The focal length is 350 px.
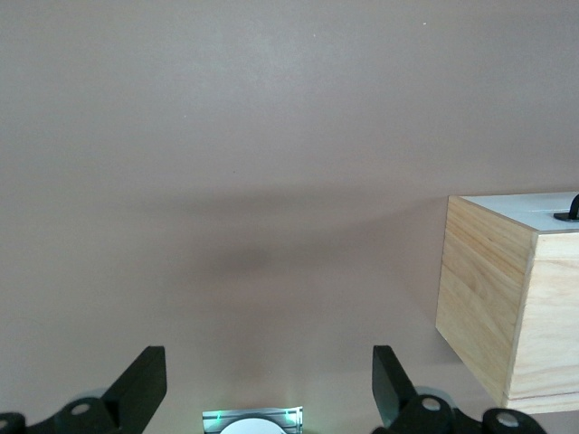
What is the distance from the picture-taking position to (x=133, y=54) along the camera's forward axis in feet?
1.607

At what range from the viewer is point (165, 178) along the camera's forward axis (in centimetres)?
54.4

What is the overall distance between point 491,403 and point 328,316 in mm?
421

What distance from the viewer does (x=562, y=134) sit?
0.572 meters

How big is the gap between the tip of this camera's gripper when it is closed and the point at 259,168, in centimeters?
41.6

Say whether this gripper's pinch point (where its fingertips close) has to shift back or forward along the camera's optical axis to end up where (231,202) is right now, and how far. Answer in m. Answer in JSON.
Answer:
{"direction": "forward", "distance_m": 0.400}

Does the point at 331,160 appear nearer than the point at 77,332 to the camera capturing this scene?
Yes

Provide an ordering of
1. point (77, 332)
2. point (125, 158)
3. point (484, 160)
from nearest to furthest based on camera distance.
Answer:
point (125, 158), point (484, 160), point (77, 332)

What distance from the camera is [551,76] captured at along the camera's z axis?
543 millimetres

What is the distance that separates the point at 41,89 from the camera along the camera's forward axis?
0.494 metres

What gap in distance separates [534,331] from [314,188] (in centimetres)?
35.5

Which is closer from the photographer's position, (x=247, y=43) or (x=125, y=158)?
(x=247, y=43)

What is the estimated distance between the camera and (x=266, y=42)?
1.637ft

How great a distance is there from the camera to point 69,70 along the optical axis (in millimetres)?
489

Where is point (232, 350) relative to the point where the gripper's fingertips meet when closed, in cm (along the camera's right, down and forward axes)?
(-9.9, 17.7, 48.2)

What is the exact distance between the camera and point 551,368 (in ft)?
1.499

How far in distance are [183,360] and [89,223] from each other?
0.968 ft

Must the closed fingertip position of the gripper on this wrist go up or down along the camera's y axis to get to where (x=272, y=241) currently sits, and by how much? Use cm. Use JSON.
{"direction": "up", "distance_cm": 2.7}

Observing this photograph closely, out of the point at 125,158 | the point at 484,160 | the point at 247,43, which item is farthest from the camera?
the point at 484,160

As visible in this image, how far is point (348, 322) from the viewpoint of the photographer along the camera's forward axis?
647 millimetres

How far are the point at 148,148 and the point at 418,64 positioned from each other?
426 millimetres

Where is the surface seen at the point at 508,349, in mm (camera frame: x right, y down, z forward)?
(285, 169, 458)

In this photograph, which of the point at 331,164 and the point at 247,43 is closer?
the point at 247,43

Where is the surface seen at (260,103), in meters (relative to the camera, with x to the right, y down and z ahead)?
(-0.048, -0.176, 0.523)

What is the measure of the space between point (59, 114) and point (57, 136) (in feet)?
0.109

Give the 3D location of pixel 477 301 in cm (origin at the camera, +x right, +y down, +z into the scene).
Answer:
(27.7, 12.1, 52.2)

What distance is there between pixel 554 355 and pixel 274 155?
470 millimetres
